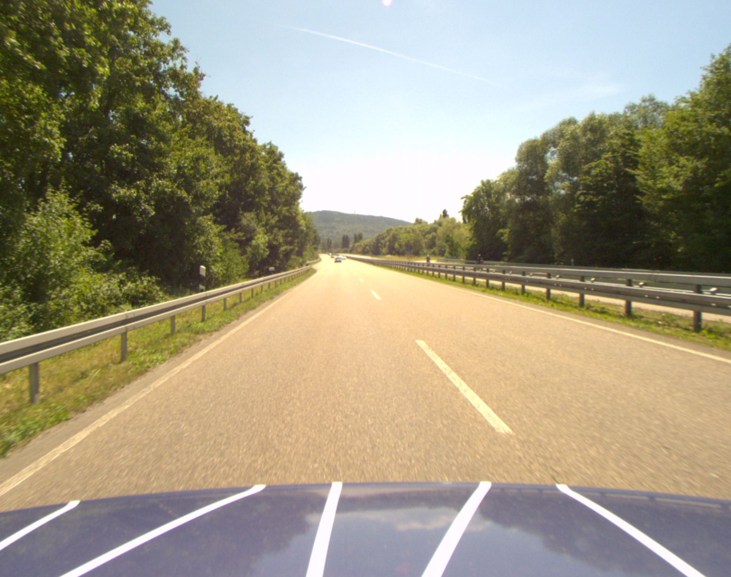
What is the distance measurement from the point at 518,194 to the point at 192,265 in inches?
1749

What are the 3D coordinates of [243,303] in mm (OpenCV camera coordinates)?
(-4468, 522, 15514)

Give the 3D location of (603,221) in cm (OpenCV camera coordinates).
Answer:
(1980, -574, 3810)

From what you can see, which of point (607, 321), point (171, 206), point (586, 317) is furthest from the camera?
point (171, 206)

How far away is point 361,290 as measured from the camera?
2125 centimetres

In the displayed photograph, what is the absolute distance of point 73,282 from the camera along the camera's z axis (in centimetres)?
810

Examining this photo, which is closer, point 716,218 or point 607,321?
point 607,321

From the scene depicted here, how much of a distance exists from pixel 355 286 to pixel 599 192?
25.9 metres

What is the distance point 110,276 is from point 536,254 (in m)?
46.7

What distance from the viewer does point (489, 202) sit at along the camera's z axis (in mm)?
68109

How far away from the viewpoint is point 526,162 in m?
50.6

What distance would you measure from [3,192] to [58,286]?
2275mm

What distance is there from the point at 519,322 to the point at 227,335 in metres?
6.81

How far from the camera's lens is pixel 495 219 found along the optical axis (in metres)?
68.0

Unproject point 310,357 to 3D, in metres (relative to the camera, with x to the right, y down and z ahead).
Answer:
(-0.96, 1.14, 7.39)

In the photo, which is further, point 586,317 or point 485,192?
point 485,192

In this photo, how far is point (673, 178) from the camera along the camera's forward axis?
28.6 m

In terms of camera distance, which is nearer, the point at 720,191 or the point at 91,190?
the point at 91,190

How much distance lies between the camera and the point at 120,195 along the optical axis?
39.3 ft

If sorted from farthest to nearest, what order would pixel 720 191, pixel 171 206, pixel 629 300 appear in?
pixel 720 191 → pixel 171 206 → pixel 629 300

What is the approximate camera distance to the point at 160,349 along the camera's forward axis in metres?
7.67

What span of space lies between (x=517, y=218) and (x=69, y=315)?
4945 cm

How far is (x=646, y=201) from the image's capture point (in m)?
32.6
